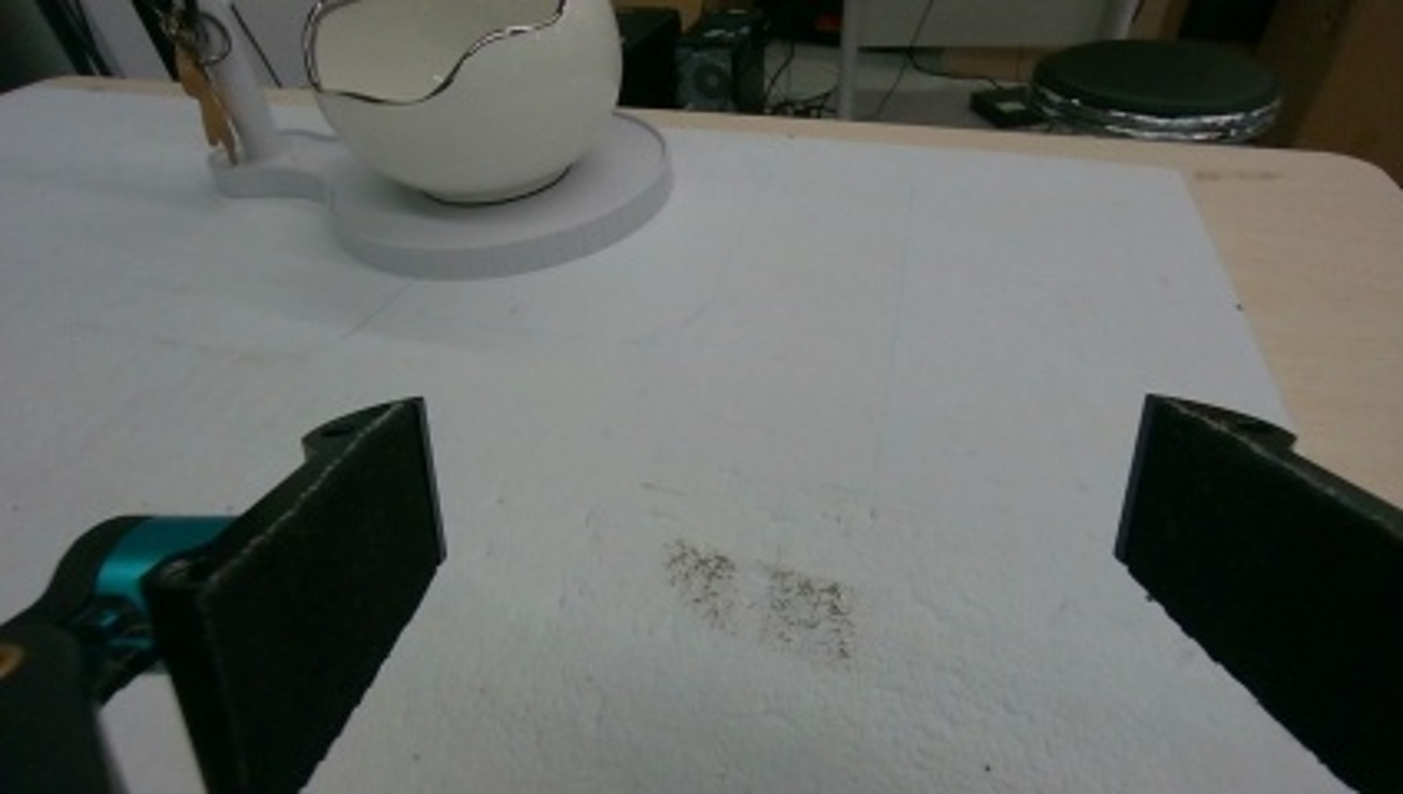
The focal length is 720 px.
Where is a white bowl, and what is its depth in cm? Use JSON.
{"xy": [464, 87], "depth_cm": 26.9}
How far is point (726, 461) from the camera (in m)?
0.22
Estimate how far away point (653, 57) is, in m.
1.63
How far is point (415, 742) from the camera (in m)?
0.16
